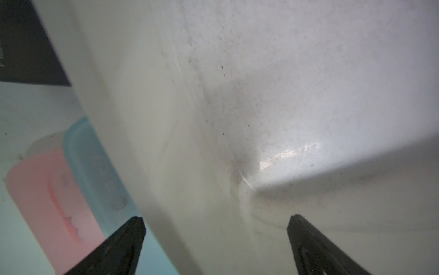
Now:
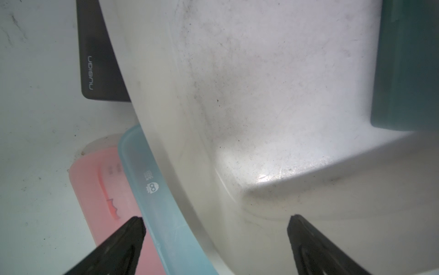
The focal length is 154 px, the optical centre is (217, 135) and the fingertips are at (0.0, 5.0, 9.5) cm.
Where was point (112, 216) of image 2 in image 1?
[72, 238]
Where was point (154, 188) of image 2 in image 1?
[121, 203]
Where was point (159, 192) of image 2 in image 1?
[127, 210]
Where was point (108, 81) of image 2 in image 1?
[29, 53]
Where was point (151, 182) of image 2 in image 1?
[117, 196]
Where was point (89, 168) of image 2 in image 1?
[34, 177]
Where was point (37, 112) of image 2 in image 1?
out of view
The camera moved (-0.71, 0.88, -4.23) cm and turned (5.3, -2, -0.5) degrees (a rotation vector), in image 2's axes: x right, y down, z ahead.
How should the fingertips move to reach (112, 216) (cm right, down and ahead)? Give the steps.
In image 1: (72, 238)
Lens distortion: small
With the camera's turn undone = (72, 238) rotated by (-5.3, 2, 0.5) degrees = (71, 255)
Parallax in x = 71 - 112 = -41 px
Pixels from centre = 71 - 217 = -146 px
Depth = (focal length * move right - pixels from centre * move ahead) / parallax = (154 * (-0.71) - (-146) * (-4.23)) / (-41) = (-109.34 - 617.58) / (-41) = -726.92 / (-41) = 17.7 cm
Right of the camera ≈ -12.2 cm
Down from the camera ≈ 8.7 cm
Offset = (right, down, depth) - fingertips = (-12.2, 8.7, 17.7) - (0.0, 5.0, 9.5) = (-12.2, 3.7, 8.2) cm
Between the fingers? no
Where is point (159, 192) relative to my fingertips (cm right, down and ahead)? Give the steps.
In image 1: (127, 210)
Lens distortion: small
With the camera's turn undone = (127, 210) rotated by (-5.3, 2, 0.5) degrees = (129, 226)
Parallax in y = 226 - 192 = 34 px
Pixels from centre = 226 - 135 = 91 px
Depth = (focal length * move down - pixels from centre * move ahead) / parallax = (154 * 0.88 - 91 * (-4.23)) / 34 = (135.52 - (-384.93)) / 34 = 520.45 / 34 = 15.3 cm
Right of the camera ≈ -5.9 cm
Down from the camera ≈ 5.3 cm
Offset = (right, down, depth) - fingertips = (-5.9, 5.3, 15.3) - (0.0, 5.0, 9.5) = (-5.9, 0.3, 5.8) cm
Between the fingers? no
